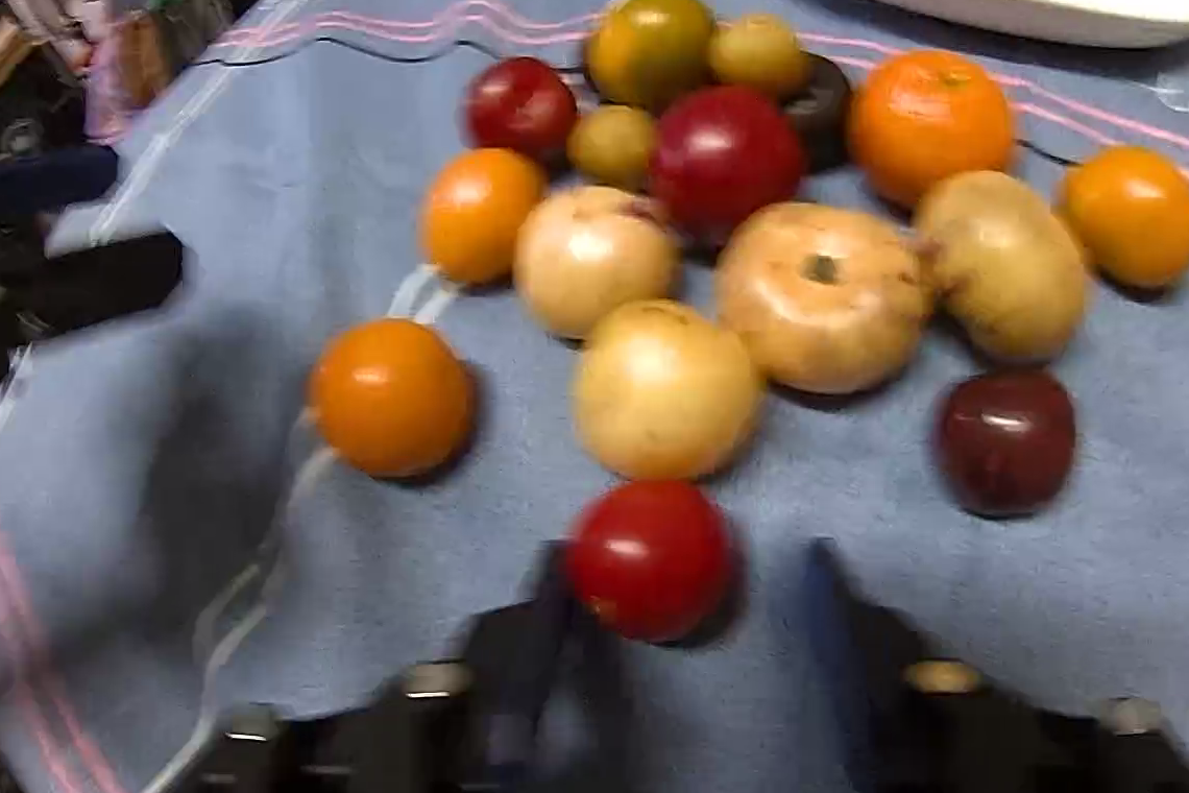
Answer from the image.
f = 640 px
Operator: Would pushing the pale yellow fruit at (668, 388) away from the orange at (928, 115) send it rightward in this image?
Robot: no
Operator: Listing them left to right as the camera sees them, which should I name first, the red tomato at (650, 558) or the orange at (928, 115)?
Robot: the red tomato
